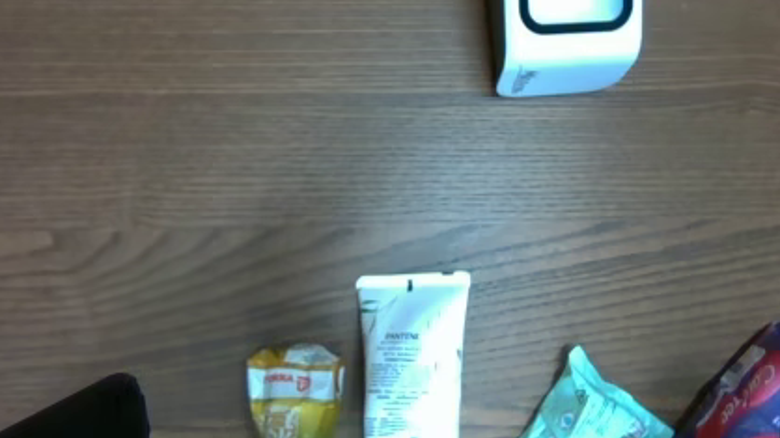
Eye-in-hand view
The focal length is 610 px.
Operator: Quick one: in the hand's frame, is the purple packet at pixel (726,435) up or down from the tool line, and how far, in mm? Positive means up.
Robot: -226
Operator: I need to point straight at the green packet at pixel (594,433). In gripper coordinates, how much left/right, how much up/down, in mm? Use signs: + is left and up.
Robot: [-87, -228]
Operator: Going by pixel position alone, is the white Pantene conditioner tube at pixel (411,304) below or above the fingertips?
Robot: Above
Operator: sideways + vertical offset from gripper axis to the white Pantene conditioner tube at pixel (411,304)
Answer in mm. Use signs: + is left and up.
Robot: [27, -155]
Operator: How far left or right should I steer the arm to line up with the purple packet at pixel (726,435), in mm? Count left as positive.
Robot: -169
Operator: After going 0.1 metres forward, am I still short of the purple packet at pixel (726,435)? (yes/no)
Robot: Yes
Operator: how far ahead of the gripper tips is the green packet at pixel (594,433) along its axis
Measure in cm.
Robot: 20.2
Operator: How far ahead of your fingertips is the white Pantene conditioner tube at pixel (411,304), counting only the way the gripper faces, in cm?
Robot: 23.8
